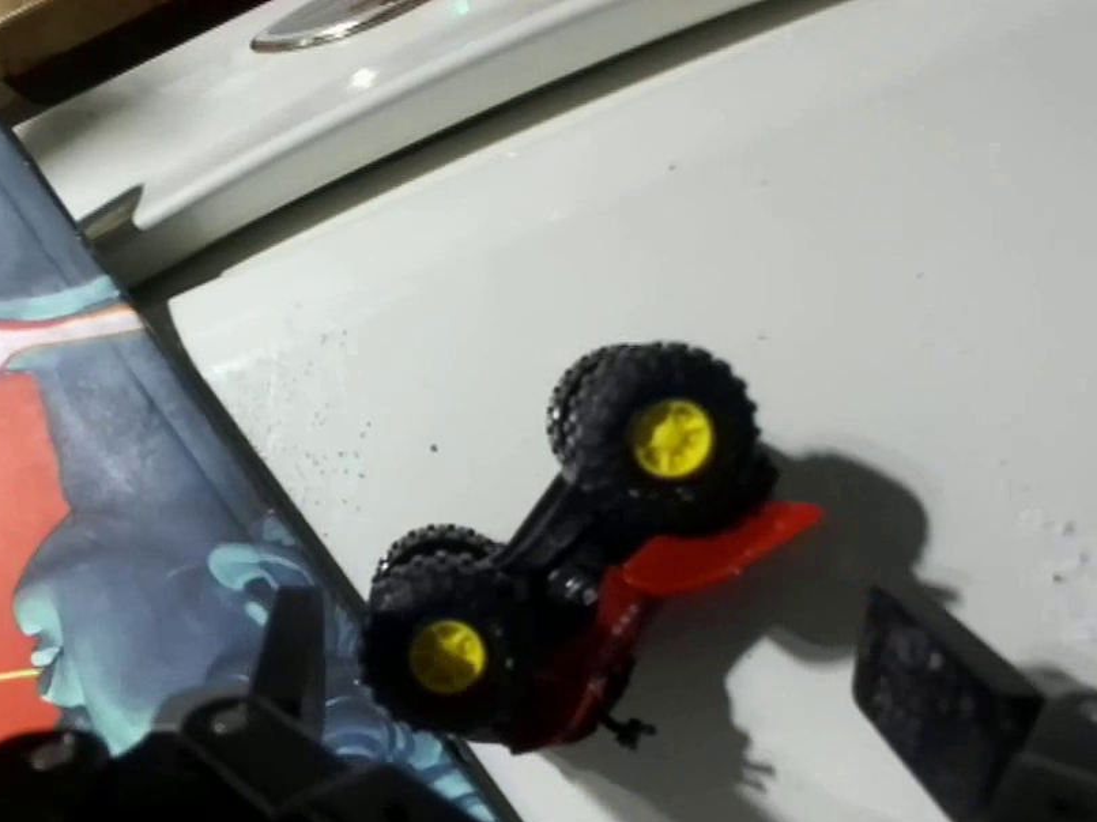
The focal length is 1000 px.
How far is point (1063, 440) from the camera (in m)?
0.195
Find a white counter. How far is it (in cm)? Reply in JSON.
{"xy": [1026, 313], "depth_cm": 20.0}
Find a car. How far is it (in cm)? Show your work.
Pixel: (577, 580)
Endpoints: (430, 730), (754, 404)
Apparent span = sqrt((754 - 430)^2 + (730 - 404)^2) = 460 px
True span ≈ 7.6 cm
Depth = focal length * true span / apparent span = 1000 * 7.6 / 460 = 16.5 cm
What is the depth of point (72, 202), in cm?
30.6
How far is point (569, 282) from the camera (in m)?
0.223
